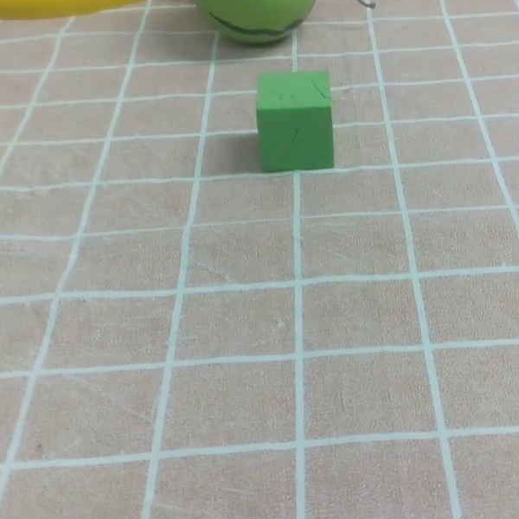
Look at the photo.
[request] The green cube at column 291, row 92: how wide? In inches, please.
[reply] 1.4
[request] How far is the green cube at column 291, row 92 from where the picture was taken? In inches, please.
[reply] 14.7
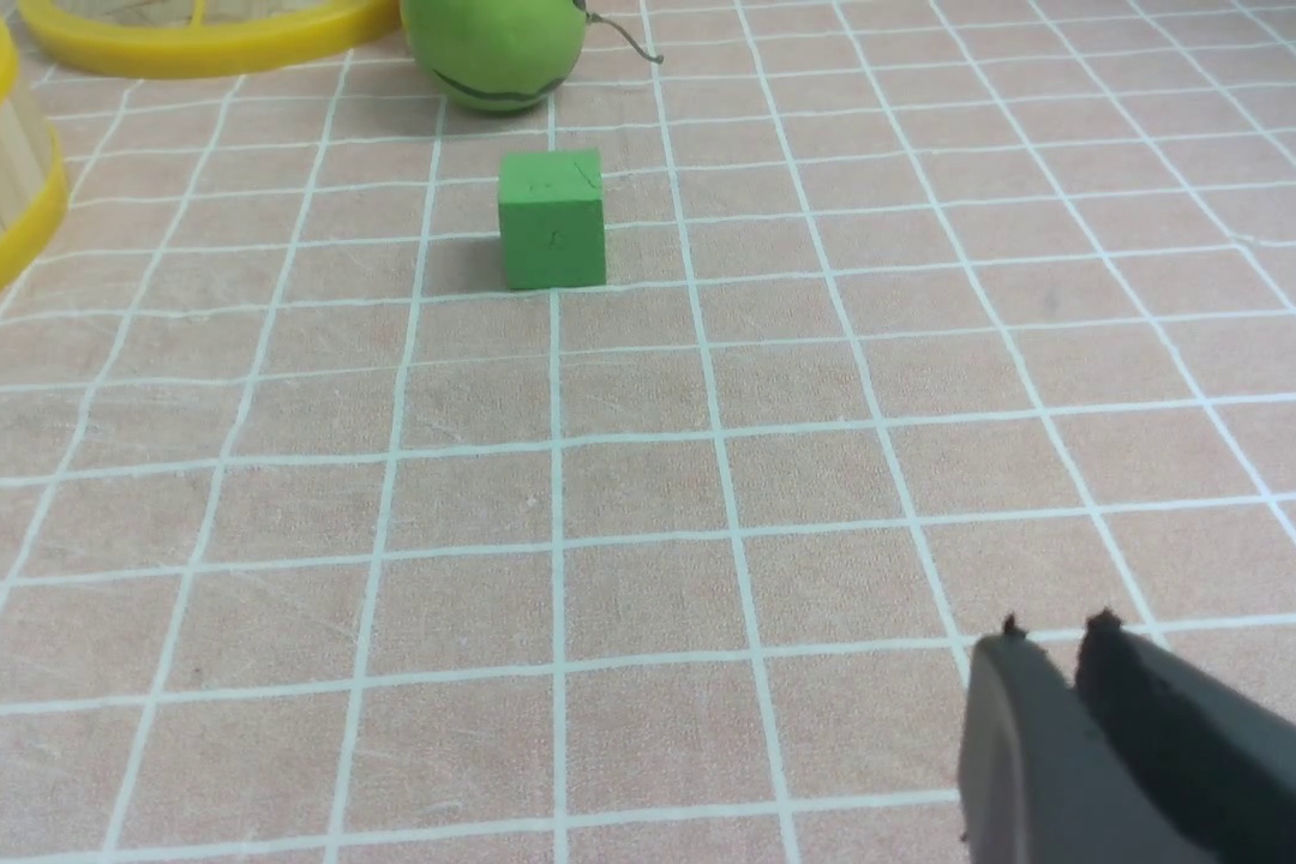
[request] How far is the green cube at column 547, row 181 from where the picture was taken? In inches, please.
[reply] 14.6
